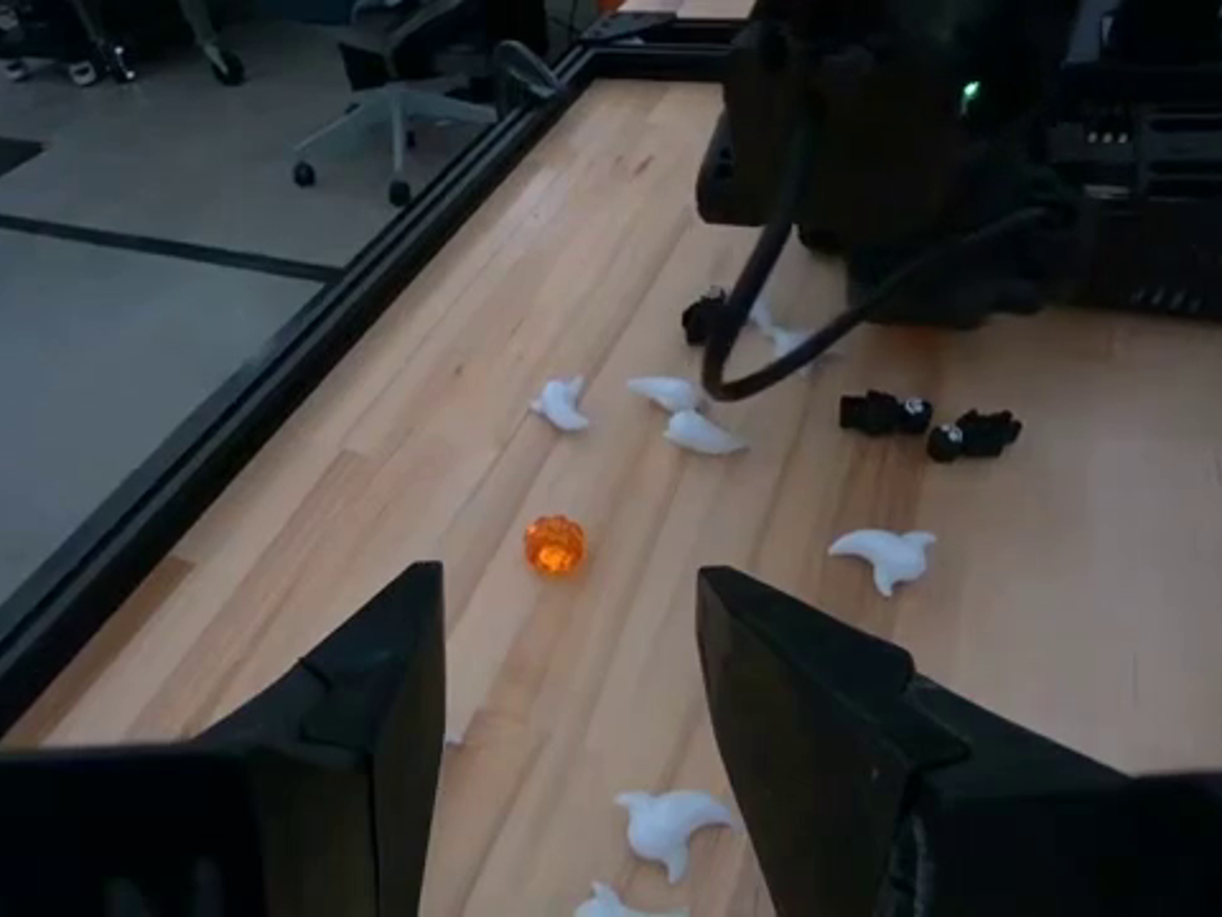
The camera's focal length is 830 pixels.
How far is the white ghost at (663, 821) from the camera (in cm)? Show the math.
Real span ≈ 2.3 cm
Opposite edges: (635, 852), (691, 793)
Span in pixels = √((691 − 635)² + (852 − 793)²) = 81 px
Depth = focal length × real span / span in pixels = 830 × 2.3 / 81 = 23.6 cm
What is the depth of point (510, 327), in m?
0.420
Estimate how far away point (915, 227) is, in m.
0.213
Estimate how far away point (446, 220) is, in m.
0.489
